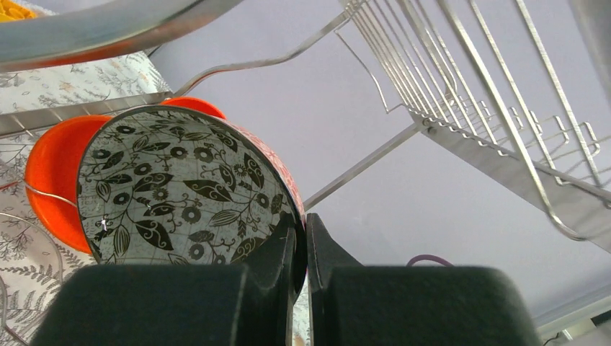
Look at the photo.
In this image, which is closer: point (312, 177) or point (302, 48)? Answer in JSON. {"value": "point (302, 48)"}
Camera-to-point (406, 233) range, in cm? Answer in JSON. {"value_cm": 70.8}
Need to know if point (271, 223) is further from the camera than point (181, 51). Answer in JSON. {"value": false}
